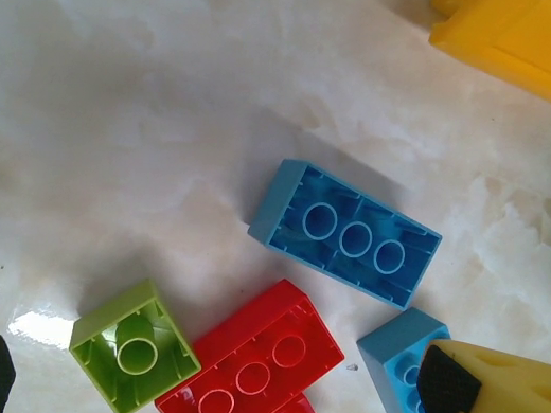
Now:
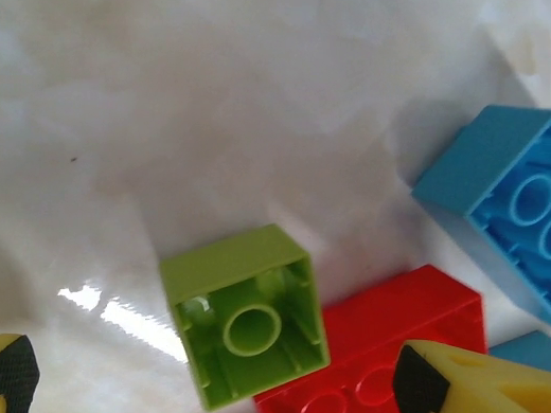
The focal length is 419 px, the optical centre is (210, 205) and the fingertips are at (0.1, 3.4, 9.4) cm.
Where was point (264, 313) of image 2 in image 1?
[144, 342]
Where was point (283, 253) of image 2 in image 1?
[139, 301]
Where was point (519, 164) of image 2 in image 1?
[295, 202]
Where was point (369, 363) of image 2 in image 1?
[241, 361]
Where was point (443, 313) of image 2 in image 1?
[282, 313]
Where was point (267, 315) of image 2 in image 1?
[146, 342]
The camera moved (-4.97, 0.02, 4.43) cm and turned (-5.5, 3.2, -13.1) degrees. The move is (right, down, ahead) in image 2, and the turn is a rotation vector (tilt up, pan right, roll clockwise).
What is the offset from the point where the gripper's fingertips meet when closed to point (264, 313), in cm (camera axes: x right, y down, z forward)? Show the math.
In image 1: (144, 342)
Lens distortion: small
With the camera's turn undone = (144, 342) rotated by (5.5, -3.2, 13.1) degrees = (97, 280)
Shift in x = 97 - 264 = -167 px
Pixels from centre = 97 - 210 = -113 px
Depth = (focal length × move right - pixels from centre × move ahead) / shift = (419 × (-4.97) - (-113) × 4.43) / (-167) = (-2082.43 - (-500.59)) / (-167) = -1581.84 / (-167) = 9.5 cm
Right of the camera = (x - centre x) × depth / focal length = (264 - 210) × 9.5 / 419 = 1.2 cm
Down from the camera = (y - centre y) × depth / focal length = (313 - 205) × 9.5 / 419 = 2.4 cm
Offset = (right, down, depth) - fingertips = (1.2, 2.4, 9.5) - (0.1, 3.4, 9.4) = (1.1, -1.0, 0.1) cm
Between the fingers? maybe
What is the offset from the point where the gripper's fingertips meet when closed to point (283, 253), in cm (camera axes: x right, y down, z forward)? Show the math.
In image 1: (139, 301)
Lens distortion: small
With the camera's turn undone = (139, 301) rotated by (5.5, -3.2, 13.1) degrees = (101, 240)
Shift in x = 101 - 283 = -182 px
Pixels from centre = 101 - 210 = -109 px
Depth = (focal length × move right - pixels from centre × move ahead) / shift = (419 × (-4.97) - (-109) × 4.43) / (-182) = (-2082.43 - (-482.87)) / (-182) = -1599.56 / (-182) = 8.8 cm
Right of the camera = (x - centre x) × depth / focal length = (283 - 210) × 8.8 / 419 = 1.5 cm
Down from the camera = (y - centre y) × depth / focal length = (253 - 205) × 8.8 / 419 = 1.0 cm
Offset = (right, down, depth) - fingertips = (1.5, 1.0, 8.8) - (0.1, 3.4, 9.4) = (1.4, -2.4, -0.6) cm
Between the fingers? no
